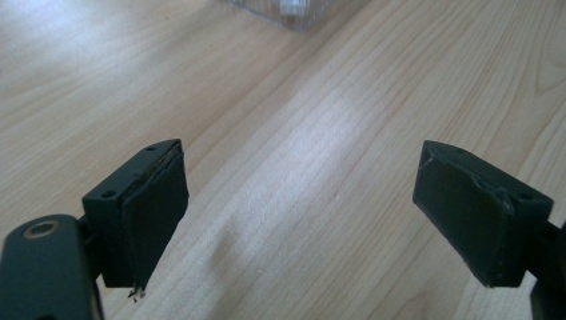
[request] Estimate the camera's range to point [266, 276]. (in cm) Roughly is fine.
[reply] Approximately 13 centimetres
[request] What depth would a depth sensor at the camera report for point [170, 170] in cm? Roughly is fine.
[reply] Approximately 9 centimetres
[request] Point [280, 136] or point [203, 252]: which one is nearer the camera?
[reply] Point [203, 252]
[request] Find the depth of point [485, 116]. (in cm) Roughly is fine.
[reply] Approximately 16 centimetres
[request] Camera distance of point [495, 134] in cm? Roughly is fine.
[reply] Approximately 16 centimetres
